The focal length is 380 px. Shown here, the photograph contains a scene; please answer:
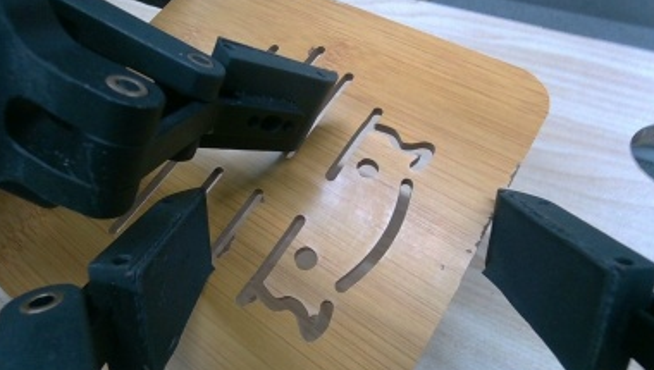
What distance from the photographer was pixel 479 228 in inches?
3.38

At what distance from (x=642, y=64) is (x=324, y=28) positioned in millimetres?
217

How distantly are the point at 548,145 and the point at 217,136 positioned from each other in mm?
183

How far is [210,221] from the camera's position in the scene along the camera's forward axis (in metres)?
0.10

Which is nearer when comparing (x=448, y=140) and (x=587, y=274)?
(x=587, y=274)

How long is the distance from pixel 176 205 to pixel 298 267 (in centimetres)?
3.1

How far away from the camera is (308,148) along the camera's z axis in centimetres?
10.0

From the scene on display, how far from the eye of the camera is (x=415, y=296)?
0.08 metres

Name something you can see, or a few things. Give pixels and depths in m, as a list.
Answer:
- bamboo mat (434,141): 0.095 m
- pale table (608,74): 0.228 m

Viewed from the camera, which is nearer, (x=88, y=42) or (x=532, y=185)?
(x=88, y=42)

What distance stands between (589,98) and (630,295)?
0.20m

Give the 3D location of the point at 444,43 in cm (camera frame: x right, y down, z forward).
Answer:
(3.4, -4.0, 10.7)

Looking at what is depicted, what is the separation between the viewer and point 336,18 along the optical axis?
134 millimetres

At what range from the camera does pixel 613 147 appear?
0.20 metres

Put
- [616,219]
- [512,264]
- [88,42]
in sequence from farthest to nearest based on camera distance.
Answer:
[616,219]
[512,264]
[88,42]

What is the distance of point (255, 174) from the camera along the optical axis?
0.326 feet

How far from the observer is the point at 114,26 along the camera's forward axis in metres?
0.06

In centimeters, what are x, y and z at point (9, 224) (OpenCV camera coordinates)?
(-9.5, 1.2, 10.9)
